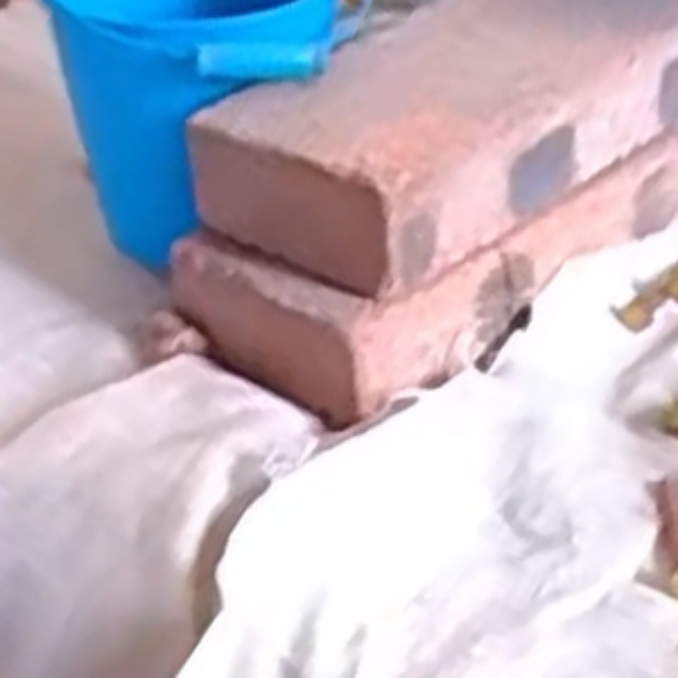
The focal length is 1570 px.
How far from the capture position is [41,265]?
73.4 cm

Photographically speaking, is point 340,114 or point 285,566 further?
point 340,114

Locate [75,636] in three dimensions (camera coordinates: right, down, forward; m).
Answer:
(-0.092, 0.104, 0.545)

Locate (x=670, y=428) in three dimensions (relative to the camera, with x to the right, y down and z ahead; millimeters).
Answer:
(135, 36, 633)

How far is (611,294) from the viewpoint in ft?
2.25

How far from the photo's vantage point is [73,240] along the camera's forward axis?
750 millimetres

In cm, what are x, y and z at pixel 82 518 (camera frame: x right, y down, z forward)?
(-9.3, 6.5, 56.9)

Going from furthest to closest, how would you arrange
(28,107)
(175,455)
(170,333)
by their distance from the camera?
(28,107) > (170,333) > (175,455)

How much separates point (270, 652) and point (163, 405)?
4.75 inches

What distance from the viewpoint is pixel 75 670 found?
538 millimetres

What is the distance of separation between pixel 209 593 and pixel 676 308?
0.27 meters

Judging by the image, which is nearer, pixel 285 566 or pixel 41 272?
pixel 285 566

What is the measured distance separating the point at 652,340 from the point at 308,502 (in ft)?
0.64

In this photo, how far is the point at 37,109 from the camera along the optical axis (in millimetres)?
852

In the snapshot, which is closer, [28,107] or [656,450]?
[656,450]

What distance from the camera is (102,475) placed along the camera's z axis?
0.58 m

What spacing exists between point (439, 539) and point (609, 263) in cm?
18.7

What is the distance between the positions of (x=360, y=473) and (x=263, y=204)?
0.12 meters

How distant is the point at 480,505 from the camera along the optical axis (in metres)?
0.58

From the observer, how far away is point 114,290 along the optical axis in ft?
2.37

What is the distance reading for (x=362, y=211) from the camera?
23.89 inches

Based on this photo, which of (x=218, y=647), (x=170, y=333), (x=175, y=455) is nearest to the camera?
(x=218, y=647)
